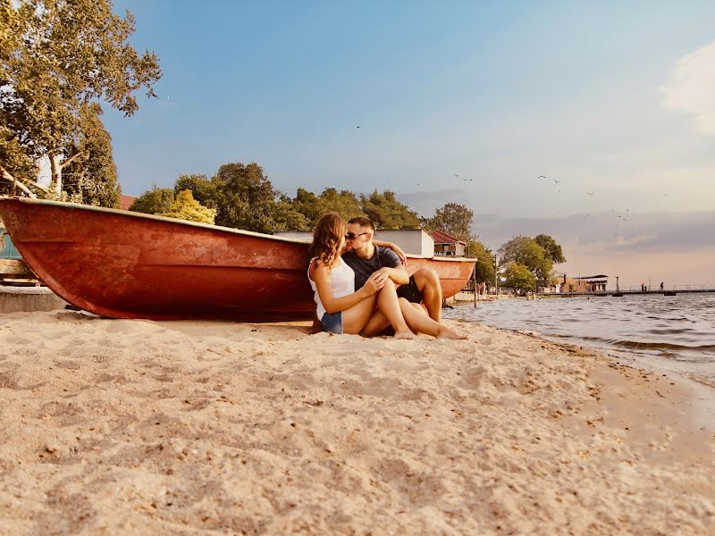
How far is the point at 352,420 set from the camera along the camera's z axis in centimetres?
200

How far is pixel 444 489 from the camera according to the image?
1.45 meters

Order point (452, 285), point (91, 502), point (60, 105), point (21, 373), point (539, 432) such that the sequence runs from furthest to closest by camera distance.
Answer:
point (60, 105)
point (452, 285)
point (21, 373)
point (539, 432)
point (91, 502)

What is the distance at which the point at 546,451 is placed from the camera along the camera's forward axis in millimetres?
1825

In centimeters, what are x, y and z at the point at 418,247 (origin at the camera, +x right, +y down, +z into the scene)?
(357, -122, 2793)

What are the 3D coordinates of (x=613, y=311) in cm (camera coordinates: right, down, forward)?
(930, 158, 1755)

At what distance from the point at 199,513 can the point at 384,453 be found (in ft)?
2.18

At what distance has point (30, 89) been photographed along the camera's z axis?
16.8 metres

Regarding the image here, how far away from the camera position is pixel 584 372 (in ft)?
11.4

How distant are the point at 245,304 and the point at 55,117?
1694 centimetres

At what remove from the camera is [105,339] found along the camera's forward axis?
3.67m

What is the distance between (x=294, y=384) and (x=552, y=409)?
53.0 inches

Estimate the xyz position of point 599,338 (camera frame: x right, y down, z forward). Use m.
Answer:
(3.82, 1.11, 7.62)

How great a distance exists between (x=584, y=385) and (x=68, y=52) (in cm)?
2229

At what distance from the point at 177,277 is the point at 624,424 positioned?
4358 mm

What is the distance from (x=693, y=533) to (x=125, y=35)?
25162 millimetres

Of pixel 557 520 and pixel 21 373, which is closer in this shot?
pixel 557 520

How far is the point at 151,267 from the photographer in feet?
16.4

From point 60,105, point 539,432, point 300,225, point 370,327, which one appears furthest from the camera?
point 300,225

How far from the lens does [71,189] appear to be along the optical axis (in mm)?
22614

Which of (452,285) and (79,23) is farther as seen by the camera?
(79,23)

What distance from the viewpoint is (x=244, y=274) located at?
5510 millimetres

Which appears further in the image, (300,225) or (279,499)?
(300,225)
